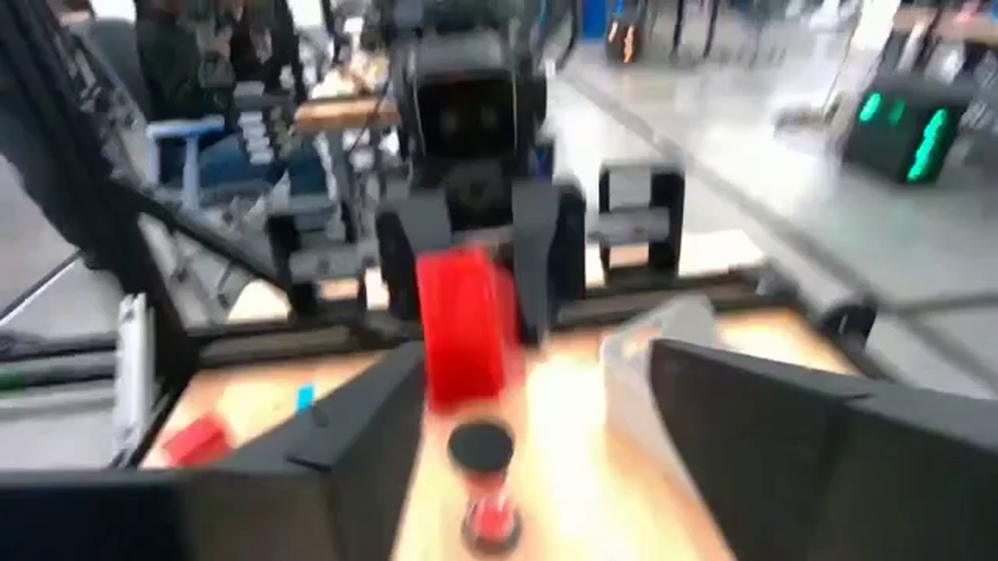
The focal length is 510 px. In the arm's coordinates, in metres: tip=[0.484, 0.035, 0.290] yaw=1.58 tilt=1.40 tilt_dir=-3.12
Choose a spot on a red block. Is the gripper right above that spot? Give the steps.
Red block: pixel (465, 287)
Going straight down, the gripper lands: below the image
Offset right in the image ≈ -0.017 m
Offset up in the image ≈ 0.014 m
Image right, in the arm's axes = (cos(yaw), sin(yaw)) = (cos(1.58), sin(1.58)) = (-0.009, 1.000)
Image up, in the arm's axes = (-sin(yaw), cos(yaw)) = (-1.000, -0.009)
Move = offset right × image right + offset up × image up = -0.017 × (-0.009, 1.000) + 0.014 × (-1.000, -0.009) = (-0.014, -0.017) m
New position = tip + move = (0.484, 0.035) + (-0.014, -0.017) = (0.470, 0.018) m
Length of the move = √((-0.014)² + (-0.017)²) = 0.022 m
Lined up (within 0.02 m)? 0.022 ≥ 0.02, so no
